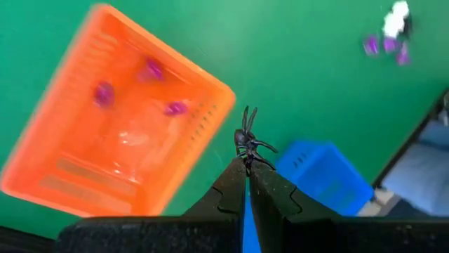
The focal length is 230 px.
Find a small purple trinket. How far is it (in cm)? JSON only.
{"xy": [370, 43], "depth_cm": 27.2}
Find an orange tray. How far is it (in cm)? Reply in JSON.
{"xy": [102, 161], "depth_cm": 22.9}
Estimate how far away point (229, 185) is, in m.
0.076
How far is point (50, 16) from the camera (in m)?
0.184
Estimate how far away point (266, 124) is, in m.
0.270
